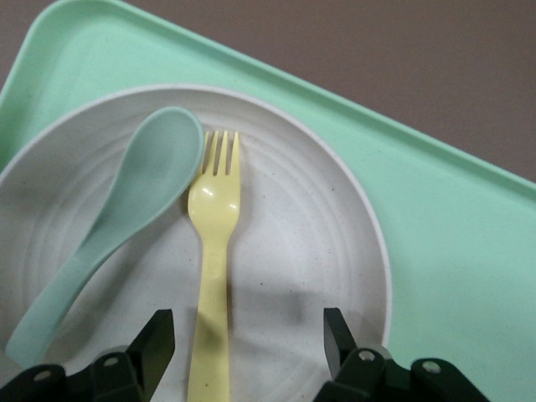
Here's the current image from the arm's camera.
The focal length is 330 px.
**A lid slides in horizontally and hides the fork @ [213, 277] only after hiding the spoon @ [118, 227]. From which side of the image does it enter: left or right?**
Left

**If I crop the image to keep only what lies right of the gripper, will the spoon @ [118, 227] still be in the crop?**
No

